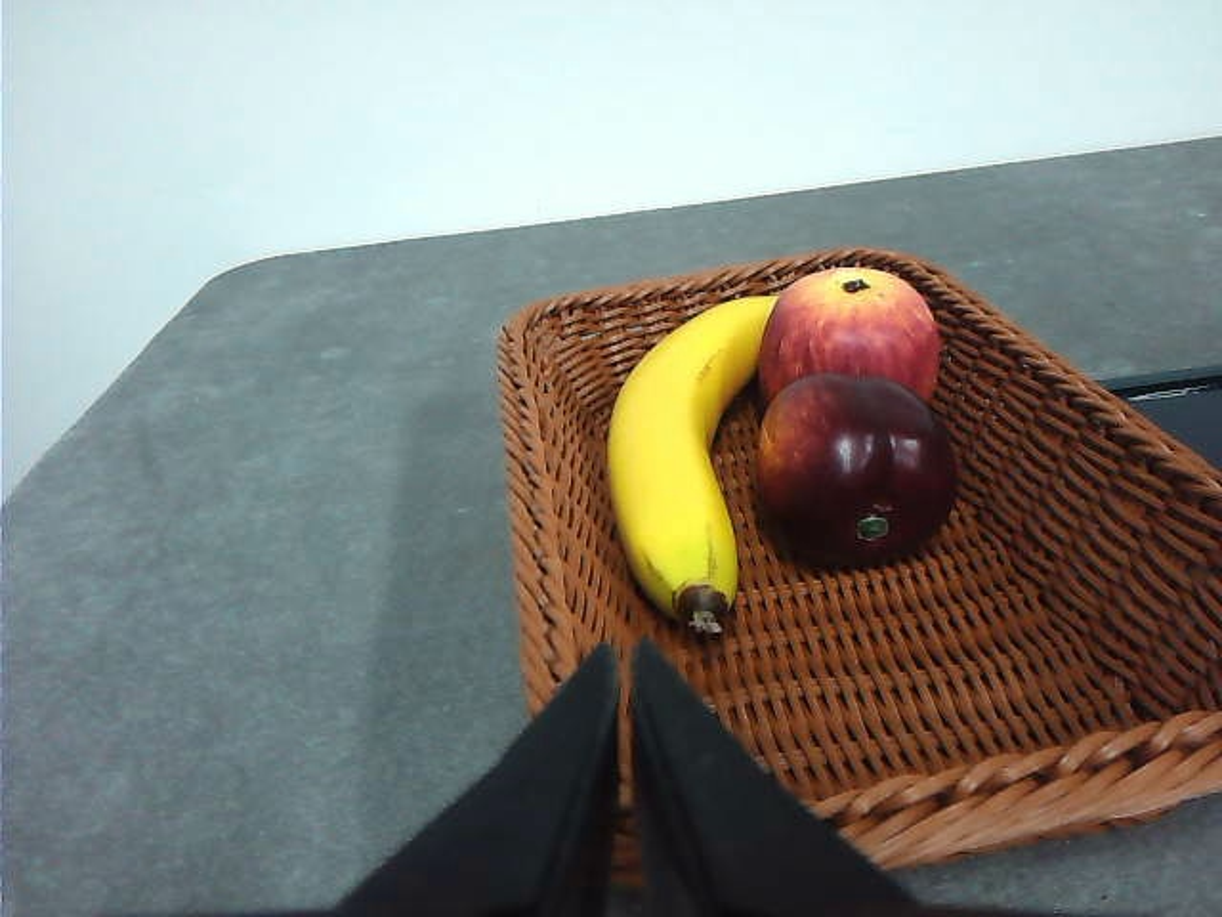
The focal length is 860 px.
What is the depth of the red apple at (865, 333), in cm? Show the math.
Physical size ≈ 6.4 cm
Opposite edges: (765, 336), (939, 331)
Size in pixels = √((939 - 765)² + (336 - 331)²) = 174 px
Depth = focal length · physical size / size in pixels = 860 · 6.4 / 174 = 31.6 cm
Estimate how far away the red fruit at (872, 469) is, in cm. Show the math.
Physical size ≈ 6.2 cm
Opposite edges: (758, 469), (955, 469)
Size in pixels = 955 - 758 = 197 px
Depth = focal length · physical size / size in pixels = 860 · 6.2 / 197 = 27.1 cm
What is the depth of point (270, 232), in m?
0.68
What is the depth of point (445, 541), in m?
0.35
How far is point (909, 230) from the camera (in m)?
0.60
